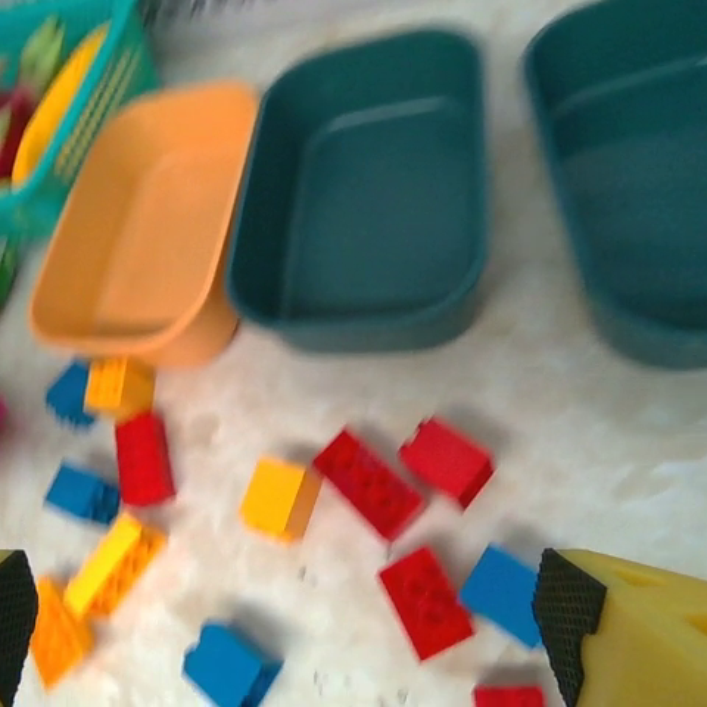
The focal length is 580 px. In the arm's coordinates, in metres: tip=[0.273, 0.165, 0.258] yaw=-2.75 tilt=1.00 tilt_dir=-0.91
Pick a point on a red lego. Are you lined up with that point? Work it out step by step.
Red lego: pixel (379, 494)
Going straight down, the gripper lands at: (465, 640)
Offset right in the image ≈ -0.036 m
Offset up in the image ≈ 0.077 m
Image right, in the arm's axes = (cos(yaw), sin(yaw)) = (cos(-2.75), sin(-2.75)) = (-0.924, -0.382)
Image up, in the arm's axes = (-sin(yaw), cos(yaw)) = (0.382, -0.924)
Move = offset right × image right + offset up × image up = -0.036 × (-0.924, -0.382) + 0.077 × (0.382, -0.924) = (0.063, -0.057) m
Goal = tip + move = (0.273, 0.165) + (0.063, -0.057) = (0.336, 0.108) m
Length of the move = √(0.063² + (-0.057)²) = 0.085 m
Lined up (within 0.02 m)? 0.085 ≥ 0.02, so no
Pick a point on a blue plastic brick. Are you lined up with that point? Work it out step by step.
Blue plastic brick: pixel (497, 592)
Going straight down, the gripper lands at: (465, 640)
Offset right in the image ≈ 0.018 m
Offset up in the image ≈ 0.021 m
Image right, in the arm's axes = (cos(yaw), sin(yaw)) = (cos(-2.75), sin(-2.75)) = (-0.924, -0.382)
Image up, in the arm's axes = (-sin(yaw), cos(yaw)) = (0.382, -0.924)
Move = offset right × image right + offset up × image up = 0.018 × (-0.924, -0.382) + 0.021 × (0.382, -0.924) = (-0.009, -0.026) m
Goal = tip + move = (0.273, 0.165) + (-0.009, -0.026) = (0.264, 0.139) m
Length of the move = √((-0.009)² + (-0.026)²) = 0.028 m
Lined up (within 0.02 m)? 0.028 ≥ 0.02, so no
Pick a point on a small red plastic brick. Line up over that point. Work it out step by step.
Small red plastic brick: pixel (441, 455)
Going straight down, the gripper lands at: (465, 640)
Offset right in the image ≈ 0.002 m
Offset up in the image ≈ 0.090 m
Image right, in the arm's axes = (cos(yaw), sin(yaw)) = (cos(-2.75), sin(-2.75)) = (-0.924, -0.382)
Image up, in the arm's axes = (-sin(yaw), cos(yaw)) = (0.382, -0.924)
Move = offset right × image right + offset up × image up = 0.002 × (-0.924, -0.382) + 0.090 × (0.382, -0.924) = (0.033, -0.084) m
Goal = tip + move = (0.273, 0.165) + (0.033, -0.084) = (0.306, 0.081) m
Length of the move = √(0.033² + (-0.084)²) = 0.090 m
Lined up before moving (within 0.02 m)? 0.090 ≥ 0.02, so no
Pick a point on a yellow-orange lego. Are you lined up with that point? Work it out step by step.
Yellow-orange lego: pixel (280, 497)
Going straight down, the gripper lands at: (465, 640)
Offset right in the image ≈ -0.092 m
Offset up in the image ≈ 0.078 m
Image right, in the arm's axes = (cos(yaw), sin(yaw)) = (cos(-2.75), sin(-2.75)) = (-0.924, -0.382)
Image up, in the arm's axes = (-sin(yaw), cos(yaw)) = (0.382, -0.924)
Move = offset right × image right + offset up × image up = -0.092 × (-0.924, -0.382) + 0.078 × (0.382, -0.924) = (0.115, -0.037) m
Goal = tip + move = (0.273, 0.165) + (0.115, -0.037) = (0.388, 0.128) m
Length of the move = √(0.115² + (-0.037)²) = 0.121 m
Lined up (within 0.02 m)? 0.121 ≥ 0.02, so no
